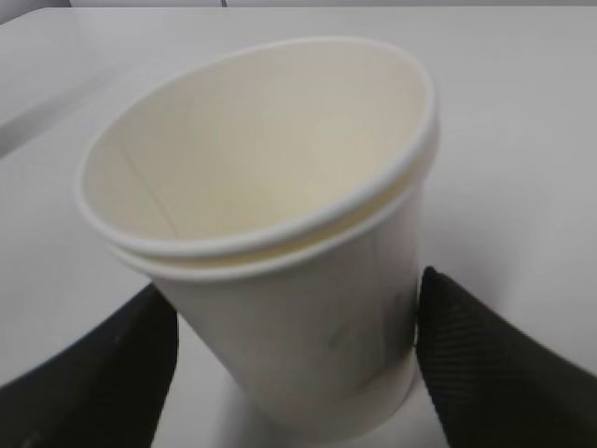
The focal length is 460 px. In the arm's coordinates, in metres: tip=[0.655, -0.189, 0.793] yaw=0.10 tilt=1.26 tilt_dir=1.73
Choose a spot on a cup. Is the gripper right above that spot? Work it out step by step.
Cup: pixel (281, 215)
Going straight down, the gripper lands at: (313, 365)
Error right in the picture ~ -0.003 m
Error up in the picture ~ 0.029 m
Picture right, in the arm's axes = (cos(yaw), sin(yaw)) = (cos(0.10), sin(0.10)) = (0.995, 0.100)
Picture up, in the arm's axes = (-sin(yaw), cos(yaw)) = (-0.100, 0.995)
Move = error right * picture right + error up * picture up = -0.003 * (0.995, 0.100) + 0.029 * (-0.100, 0.995) = (-0.006, 0.029) m
New position = tip + move = (0.655, -0.189) + (-0.006, 0.029) = (0.649, -0.160) m
Distance to move = sqrt((-0.006)**2 + 0.029**2) = 0.030 m
Lined up (within 0.02 m)? 0.030 >= 0.02, so no
